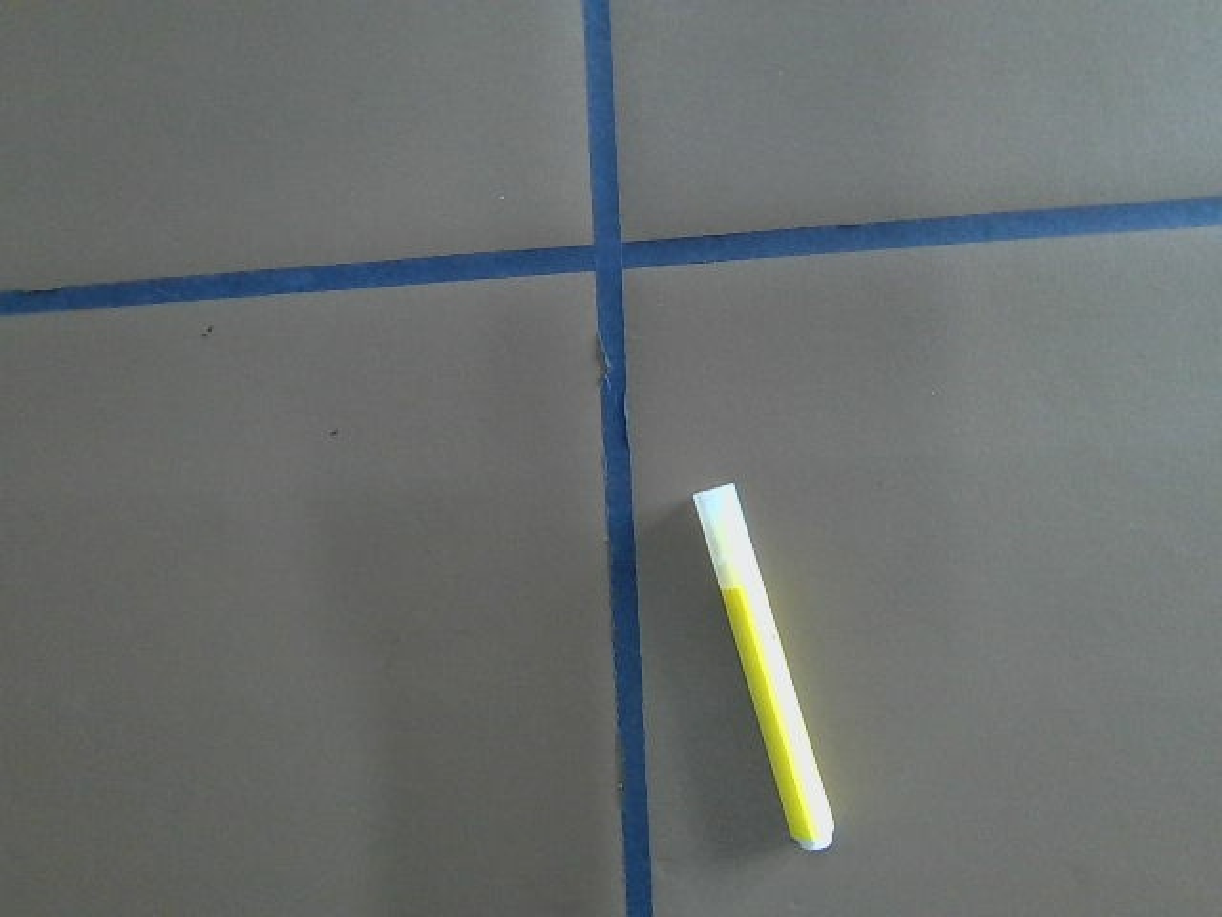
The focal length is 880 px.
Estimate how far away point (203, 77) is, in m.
0.348
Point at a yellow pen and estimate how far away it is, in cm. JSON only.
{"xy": [764, 669], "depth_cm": 31.6}
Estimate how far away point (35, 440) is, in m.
0.354
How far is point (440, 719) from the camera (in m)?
0.338
